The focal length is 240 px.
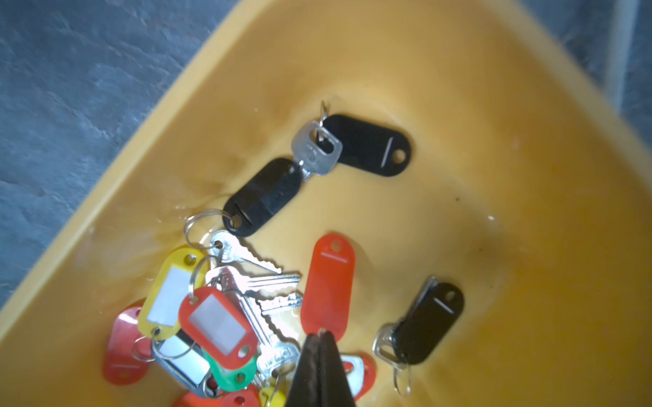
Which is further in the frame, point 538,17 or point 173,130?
point 538,17

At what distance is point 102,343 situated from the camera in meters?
0.126

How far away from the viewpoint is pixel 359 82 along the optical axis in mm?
119

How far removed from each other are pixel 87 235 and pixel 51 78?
116 millimetres

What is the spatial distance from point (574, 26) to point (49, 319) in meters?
0.261

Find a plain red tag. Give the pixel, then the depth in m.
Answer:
[327,287], 0.115 m

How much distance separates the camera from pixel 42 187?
0.431 feet

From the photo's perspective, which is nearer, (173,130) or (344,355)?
(173,130)

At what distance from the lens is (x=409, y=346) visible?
13.0 cm

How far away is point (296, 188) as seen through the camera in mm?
125

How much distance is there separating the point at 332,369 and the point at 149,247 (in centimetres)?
9.5

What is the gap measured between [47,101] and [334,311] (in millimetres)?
188

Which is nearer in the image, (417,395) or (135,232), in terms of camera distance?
(135,232)

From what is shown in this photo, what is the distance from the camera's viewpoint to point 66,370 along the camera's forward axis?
0.364ft

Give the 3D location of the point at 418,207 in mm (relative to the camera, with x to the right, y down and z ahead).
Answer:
(49, 2, 129)

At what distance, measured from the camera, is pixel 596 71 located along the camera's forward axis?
0.123m

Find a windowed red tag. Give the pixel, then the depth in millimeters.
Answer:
(217, 324), 120 millimeters

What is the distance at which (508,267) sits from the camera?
0.126m

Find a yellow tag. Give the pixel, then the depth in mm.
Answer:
[169,291], 125 mm

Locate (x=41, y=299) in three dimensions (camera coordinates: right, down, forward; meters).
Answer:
(-0.097, 0.030, 0.077)
